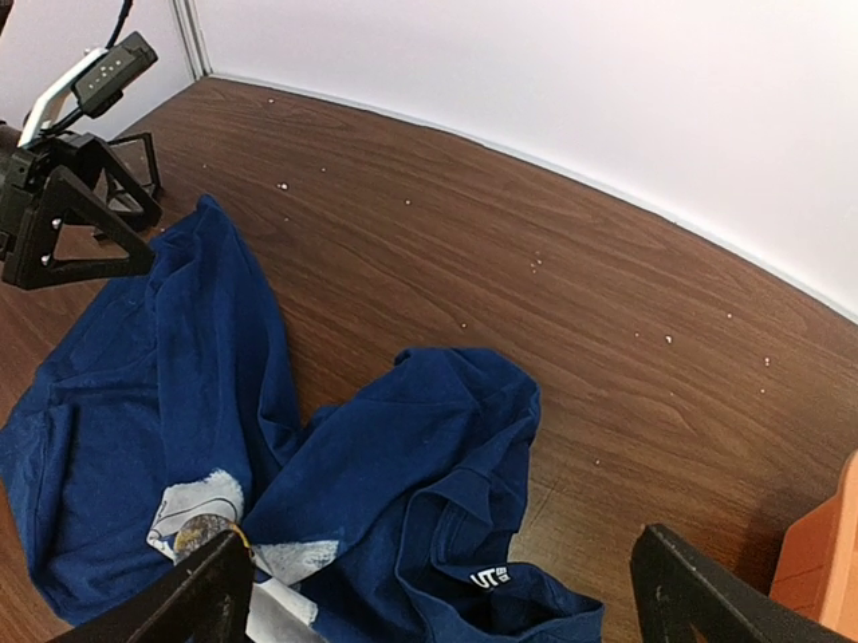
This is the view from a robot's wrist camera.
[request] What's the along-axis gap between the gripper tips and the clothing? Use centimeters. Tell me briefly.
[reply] Around 11.2 centimeters forward.
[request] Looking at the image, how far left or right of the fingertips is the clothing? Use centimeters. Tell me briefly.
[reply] Should be 3.3 centimeters left.
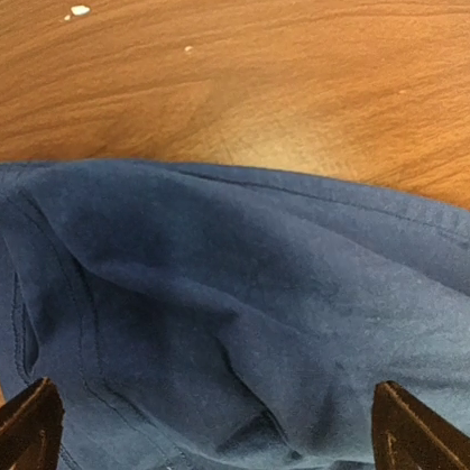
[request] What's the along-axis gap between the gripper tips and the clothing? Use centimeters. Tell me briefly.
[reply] Around 2.8 centimeters forward.
